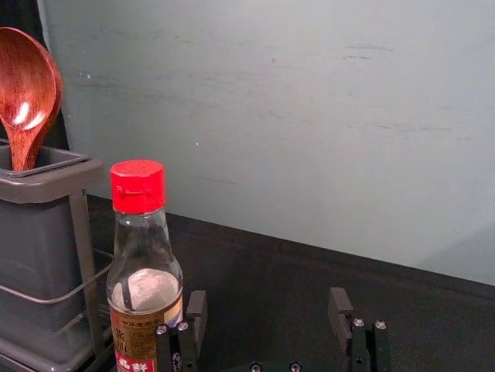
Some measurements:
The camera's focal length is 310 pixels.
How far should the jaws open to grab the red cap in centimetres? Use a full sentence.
The estimated width of the red cap is 2.8 centimeters.
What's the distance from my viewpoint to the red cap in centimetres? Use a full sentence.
In camera coordinates, the red cap has a depth of 16.1 centimeters.
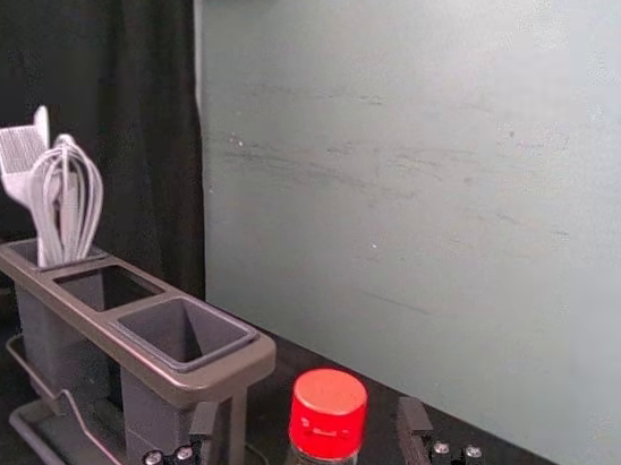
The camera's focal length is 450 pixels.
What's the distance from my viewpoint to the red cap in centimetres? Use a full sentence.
In camera coordinates, the red cap has a depth of 17.4 centimeters.
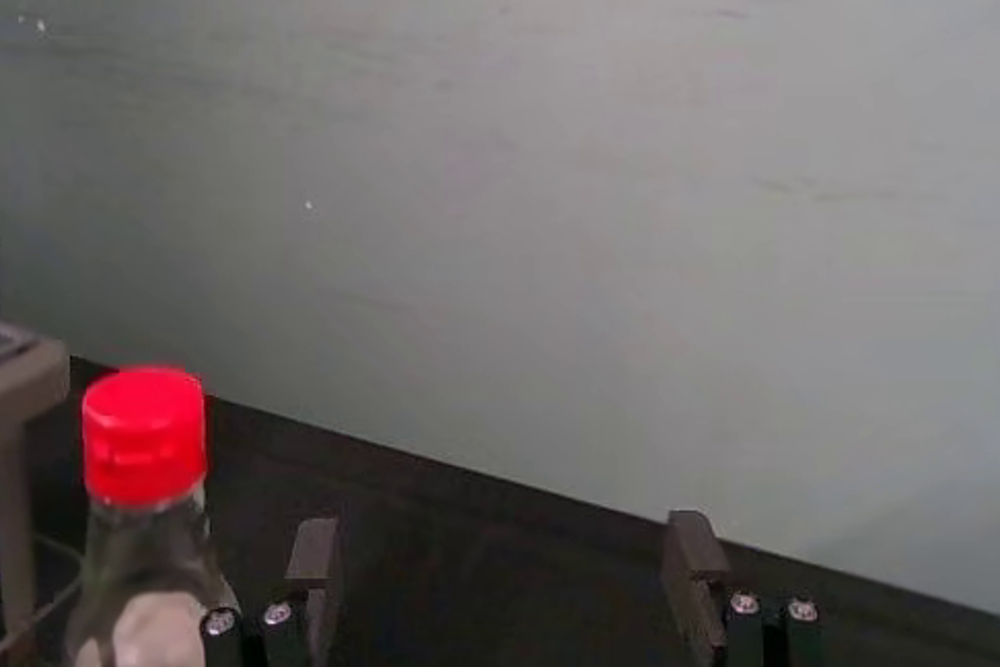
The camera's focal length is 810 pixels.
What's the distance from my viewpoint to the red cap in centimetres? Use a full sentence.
In camera coordinates, the red cap has a depth of 19.5 centimeters.
